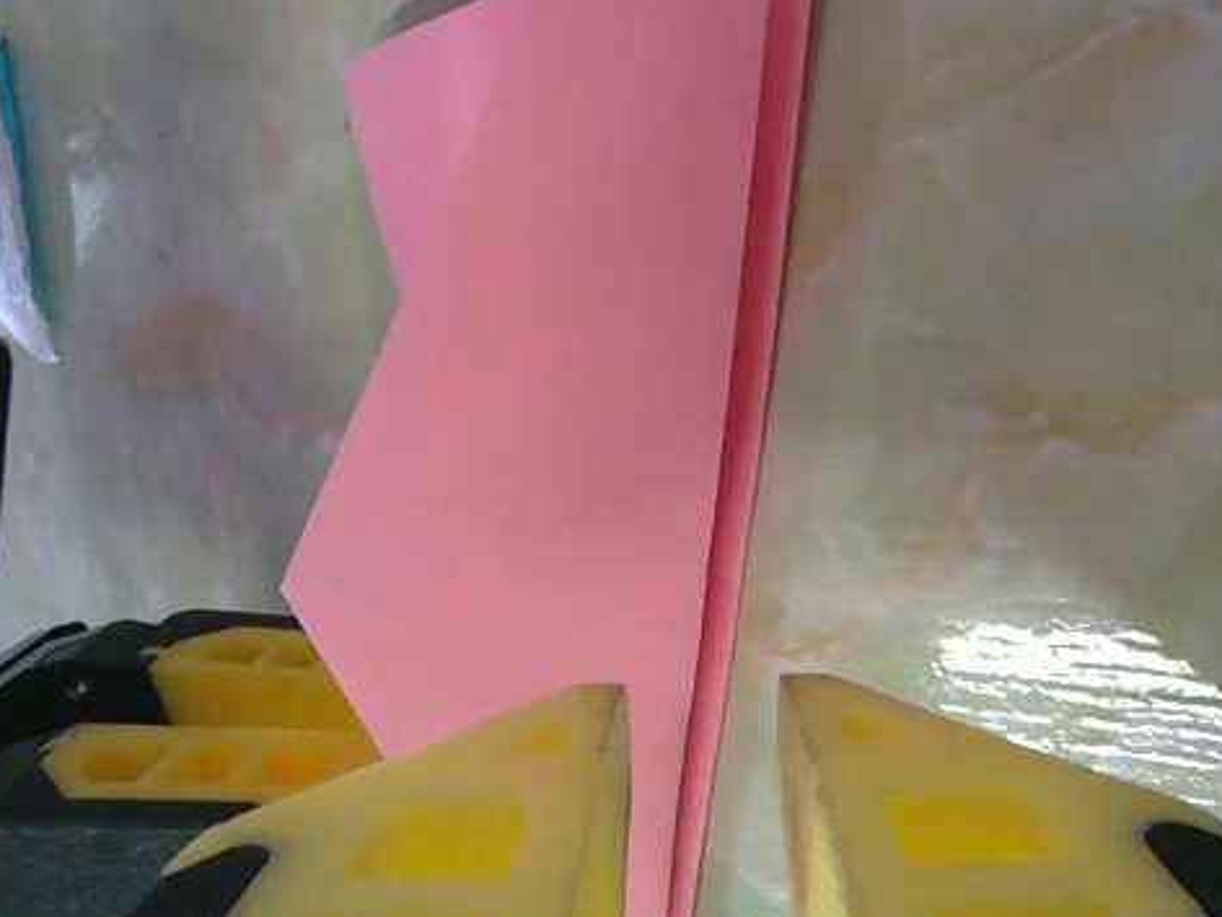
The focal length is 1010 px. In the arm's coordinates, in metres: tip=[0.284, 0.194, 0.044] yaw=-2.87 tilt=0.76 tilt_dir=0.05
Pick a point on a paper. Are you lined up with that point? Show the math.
Paper: pixel (420, 94)
Where the gripper would land, going straight down: (889, 589)
Error right in the image ≈ -0.073 m
Error up in the image ≈ 0.055 m
Image right, in the arm's axes = (cos(yaw), sin(yaw)) = (cos(-2.87), sin(-2.87)) = (-0.963, -0.268)
Image up, in the arm's axes = (-sin(yaw), cos(yaw)) = (0.268, -0.963)
Move = error right · image right + error up · image up = -0.073 · (-0.963, -0.268) + 0.055 · (0.268, -0.963) = (0.085, -0.033) m
Goal = tip + move = (0.284, 0.194) + (0.085, -0.033) = (0.369, 0.161) m
Distance to move = √(0.085² + (-0.033)²) = 0.091 m
Lined up (within 0.02 m)? 0.091 ≥ 0.02, so no
